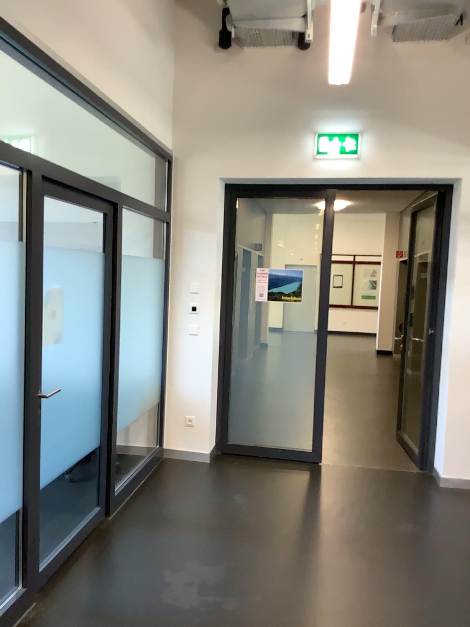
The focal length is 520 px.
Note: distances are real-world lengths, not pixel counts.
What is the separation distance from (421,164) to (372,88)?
0.71 meters

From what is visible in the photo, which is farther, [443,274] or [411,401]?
[411,401]

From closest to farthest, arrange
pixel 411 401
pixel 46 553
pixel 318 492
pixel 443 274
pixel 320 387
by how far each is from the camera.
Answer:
pixel 46 553 → pixel 318 492 → pixel 443 274 → pixel 320 387 → pixel 411 401

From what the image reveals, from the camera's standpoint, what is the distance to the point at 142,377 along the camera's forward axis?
4355 mm

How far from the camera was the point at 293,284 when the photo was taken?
463cm

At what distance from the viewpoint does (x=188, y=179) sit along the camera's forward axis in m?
4.41

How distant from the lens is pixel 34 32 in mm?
2316

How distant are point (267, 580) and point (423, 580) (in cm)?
86

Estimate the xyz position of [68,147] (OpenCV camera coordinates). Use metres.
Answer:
(-1.35, -1.31, 4.25)

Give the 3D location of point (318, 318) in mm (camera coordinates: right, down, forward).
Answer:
(731, 102, 4504)

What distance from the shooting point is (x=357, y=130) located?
412cm

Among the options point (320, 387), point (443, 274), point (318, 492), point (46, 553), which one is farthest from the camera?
point (320, 387)

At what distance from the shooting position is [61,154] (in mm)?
4148

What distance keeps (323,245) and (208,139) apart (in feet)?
4.36

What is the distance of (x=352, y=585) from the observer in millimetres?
2740

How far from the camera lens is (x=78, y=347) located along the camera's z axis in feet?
10.3

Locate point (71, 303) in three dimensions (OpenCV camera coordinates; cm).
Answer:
(-90, -2, 288)

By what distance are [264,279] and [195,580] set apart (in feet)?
8.55

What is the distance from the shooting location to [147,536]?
10.3 ft

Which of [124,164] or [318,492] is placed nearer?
[318,492]

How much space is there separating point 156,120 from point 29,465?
9.02 feet

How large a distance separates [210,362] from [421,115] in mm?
2595

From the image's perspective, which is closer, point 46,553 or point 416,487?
point 46,553
